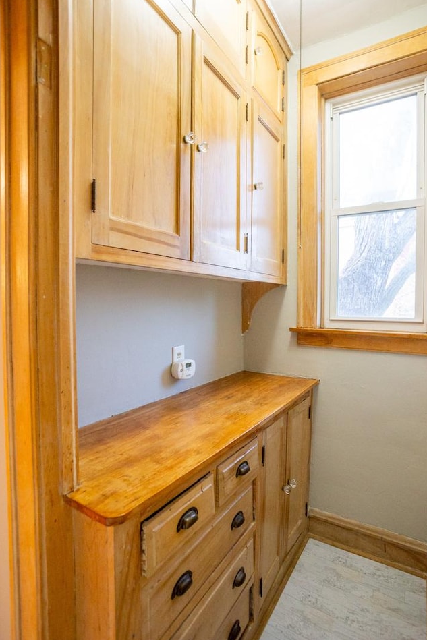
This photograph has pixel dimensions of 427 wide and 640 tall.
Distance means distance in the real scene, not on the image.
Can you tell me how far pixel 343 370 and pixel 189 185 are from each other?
124 centimetres

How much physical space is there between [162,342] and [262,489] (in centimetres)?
68

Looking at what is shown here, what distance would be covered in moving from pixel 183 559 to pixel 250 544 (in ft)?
1.45

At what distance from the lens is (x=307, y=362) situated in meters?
1.87

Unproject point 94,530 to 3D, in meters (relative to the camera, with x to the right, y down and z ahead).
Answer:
(-0.24, 0.43, 0.69)

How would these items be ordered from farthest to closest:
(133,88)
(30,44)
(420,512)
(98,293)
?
(420,512) → (98,293) → (133,88) → (30,44)

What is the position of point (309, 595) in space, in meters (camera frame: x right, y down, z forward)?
(0.41, 1.19, 1.47)

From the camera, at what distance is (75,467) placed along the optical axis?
2.45 feet

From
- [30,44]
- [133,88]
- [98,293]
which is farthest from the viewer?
[98,293]

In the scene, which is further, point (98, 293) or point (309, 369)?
point (309, 369)

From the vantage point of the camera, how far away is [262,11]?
5.01ft

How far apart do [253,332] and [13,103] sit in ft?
5.14

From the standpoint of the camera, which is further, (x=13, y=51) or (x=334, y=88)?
(x=334, y=88)

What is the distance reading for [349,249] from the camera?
1.85 meters

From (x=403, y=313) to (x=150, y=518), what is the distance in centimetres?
154

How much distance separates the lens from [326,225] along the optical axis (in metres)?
1.88

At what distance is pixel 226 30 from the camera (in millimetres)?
1282

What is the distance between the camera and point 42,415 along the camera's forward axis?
69 centimetres

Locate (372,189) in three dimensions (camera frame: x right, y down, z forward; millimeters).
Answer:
(841, -692, 1782)

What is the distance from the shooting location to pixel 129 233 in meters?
0.88

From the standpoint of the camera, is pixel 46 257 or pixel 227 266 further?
pixel 227 266

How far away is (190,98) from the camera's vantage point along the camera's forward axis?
1081 millimetres

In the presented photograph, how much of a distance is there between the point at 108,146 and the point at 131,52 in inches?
11.4
